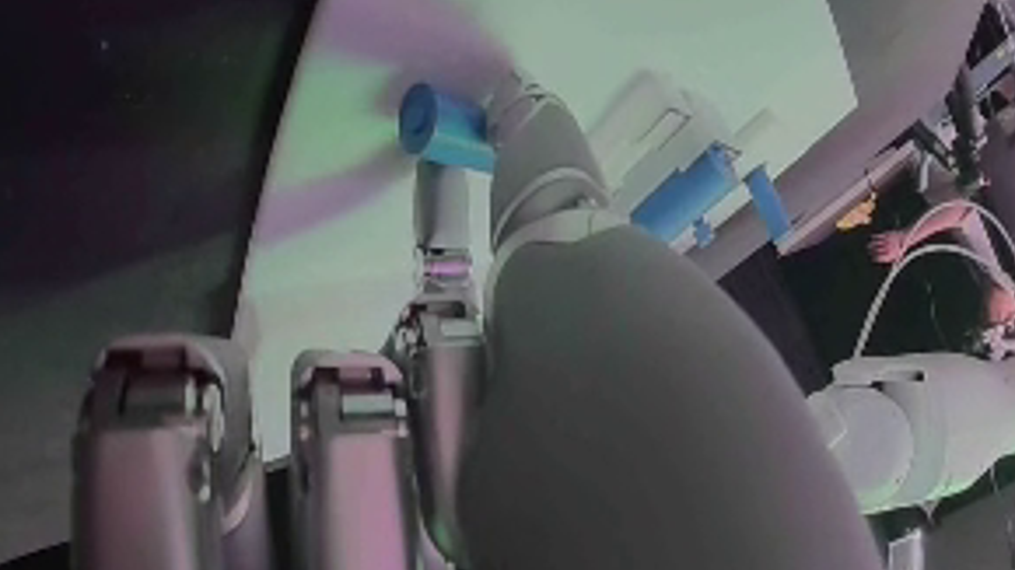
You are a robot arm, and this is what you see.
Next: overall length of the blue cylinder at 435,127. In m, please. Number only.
0.021
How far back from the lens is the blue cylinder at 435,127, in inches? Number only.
4.2
